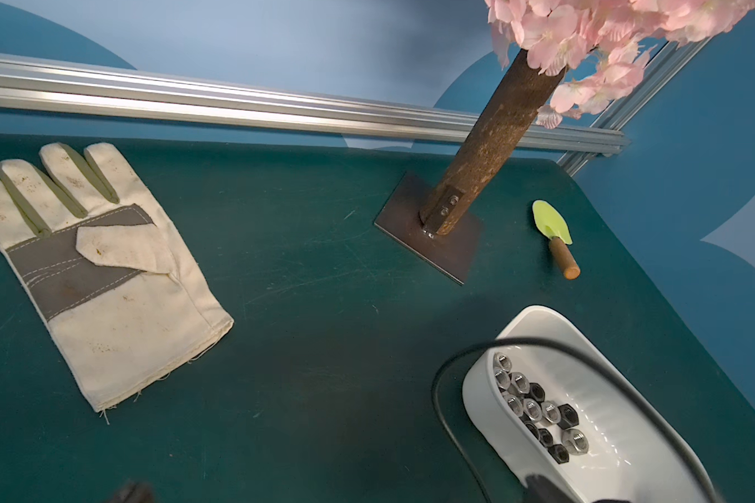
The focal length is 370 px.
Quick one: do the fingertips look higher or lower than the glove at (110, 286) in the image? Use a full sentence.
In the image, the fingertips appear lower than the glove at (110, 286).
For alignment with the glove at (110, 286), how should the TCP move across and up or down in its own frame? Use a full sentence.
The sideways and vertical offset from the gripper's axis to the glove at (110, 286) is 19.9cm left and 7.3cm down.
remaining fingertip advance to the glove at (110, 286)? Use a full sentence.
Along where the gripper points, the separation between its tips and the glove at (110, 286) is 22.2cm.
